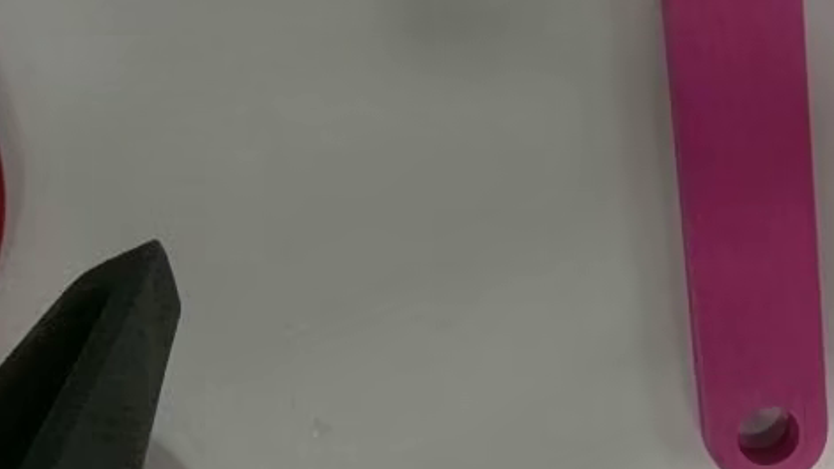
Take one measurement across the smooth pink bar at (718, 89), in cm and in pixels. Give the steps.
Real size: about 1.8 cm
Edges: (670, 93), (806, 83)
Apparent size = sqrt((806 - 670)^2 + (93 - 83)^2) = 136 px
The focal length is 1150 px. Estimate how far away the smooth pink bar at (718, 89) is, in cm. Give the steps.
Depth = focal length * real size / apparent size = 1150 * 1.8 / 136 = 15.2 cm
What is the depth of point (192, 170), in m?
0.166
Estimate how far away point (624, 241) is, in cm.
16.7
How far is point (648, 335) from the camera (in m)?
0.171
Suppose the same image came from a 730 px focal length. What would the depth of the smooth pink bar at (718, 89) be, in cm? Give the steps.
Depth = focal length * real size / apparent size = 730 * 1.8 / 136 = 9.7 cm
